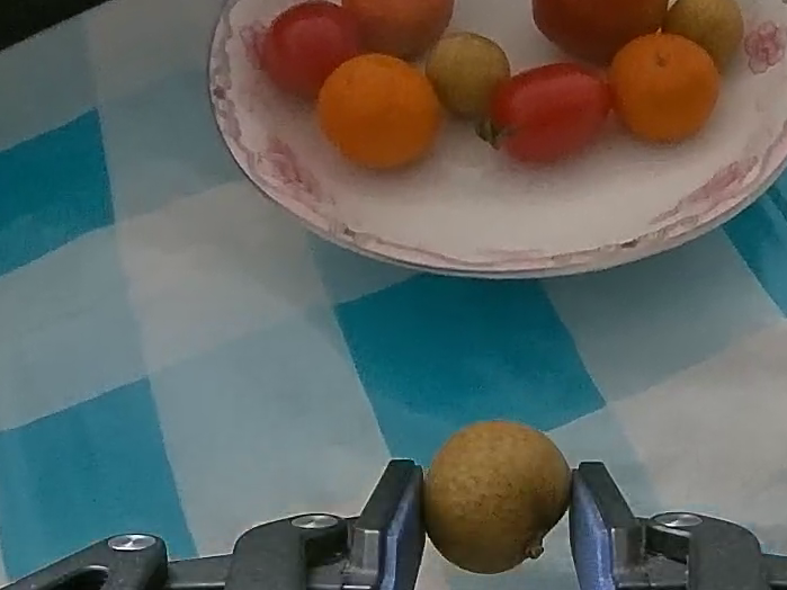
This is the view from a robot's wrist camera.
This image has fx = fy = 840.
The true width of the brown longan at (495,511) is 2.4 cm.
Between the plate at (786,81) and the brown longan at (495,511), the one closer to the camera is the brown longan.
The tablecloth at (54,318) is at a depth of 22.5 cm.
